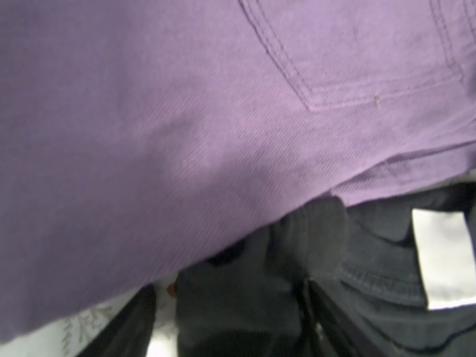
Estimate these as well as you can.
Prompt: What move in the gripper's own frame would carry the fingertips to the purple denim garment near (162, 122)? Report lengths in cm. Answer in JSON. Positive means right and up and forward.
Response: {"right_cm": -2.4, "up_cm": 7.2, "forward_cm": 1.6}

